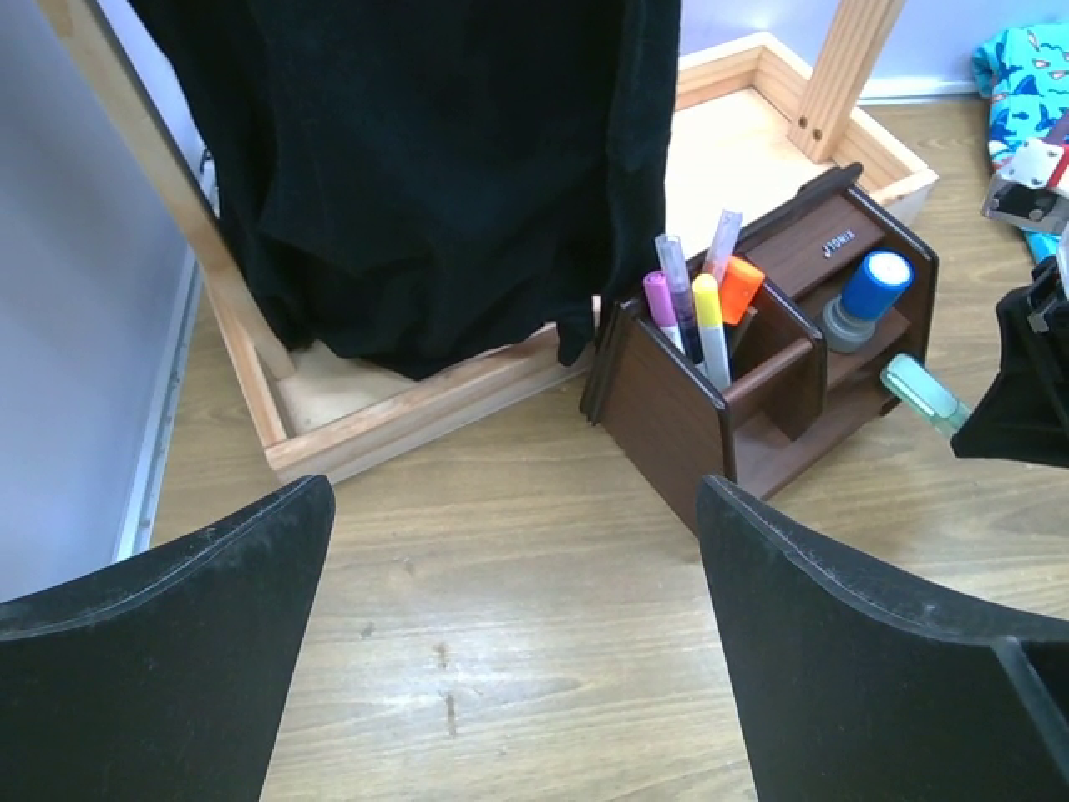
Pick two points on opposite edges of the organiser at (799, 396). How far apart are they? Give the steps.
True span ≈ 22.4 cm
Edges: (625, 450), (918, 238)
Span in pixels = √((918 - 625)² + (450 - 238)²) = 362 px
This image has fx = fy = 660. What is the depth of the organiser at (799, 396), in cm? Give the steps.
Distance from the camera = focal length × true span / span in pixels = 660 × 22.4 / 362 = 40.8 cm
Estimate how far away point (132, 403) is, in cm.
49.9
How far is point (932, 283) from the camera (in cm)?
39.8
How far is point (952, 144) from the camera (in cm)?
64.2
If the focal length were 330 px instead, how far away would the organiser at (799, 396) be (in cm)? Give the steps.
Distance from the camera = focal length × true span / span in pixels = 330 × 22.4 / 362 = 20.4 cm
